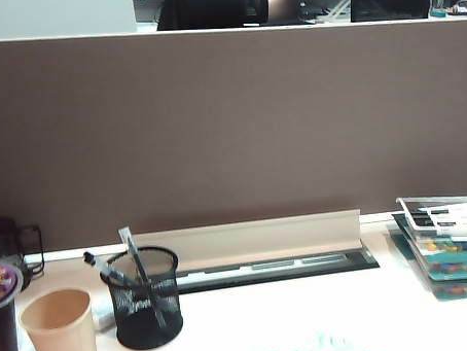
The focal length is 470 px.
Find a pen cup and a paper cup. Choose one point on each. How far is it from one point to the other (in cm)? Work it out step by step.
Pen cup: at (146, 307), depth ≈ 56.7 cm
Paper cup: at (67, 348), depth ≈ 49.5 cm
Difference across the image ≈ 6.7 cm
Depth difference = 56.7 − 49.5 = 7.2 cm
Straight-line distance = √(difference across the image² + depth difference²) = √(6.7² + 7.2²) = 9.8 cm
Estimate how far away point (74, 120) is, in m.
0.658
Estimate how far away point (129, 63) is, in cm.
63.8
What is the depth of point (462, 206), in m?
0.736
